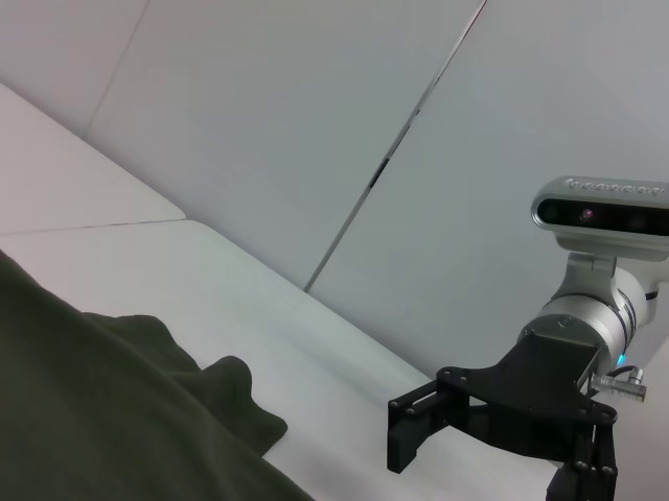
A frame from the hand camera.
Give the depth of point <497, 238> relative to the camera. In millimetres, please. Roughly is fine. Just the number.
723
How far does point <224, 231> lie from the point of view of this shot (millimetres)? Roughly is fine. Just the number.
797
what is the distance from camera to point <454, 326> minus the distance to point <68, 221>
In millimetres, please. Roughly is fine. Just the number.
160
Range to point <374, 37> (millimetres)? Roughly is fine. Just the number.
728
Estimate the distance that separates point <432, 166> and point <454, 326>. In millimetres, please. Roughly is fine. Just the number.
188
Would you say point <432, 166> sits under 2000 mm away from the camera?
Yes.
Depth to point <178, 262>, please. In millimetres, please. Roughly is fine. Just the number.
640
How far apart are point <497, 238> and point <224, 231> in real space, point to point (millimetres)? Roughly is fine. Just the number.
330
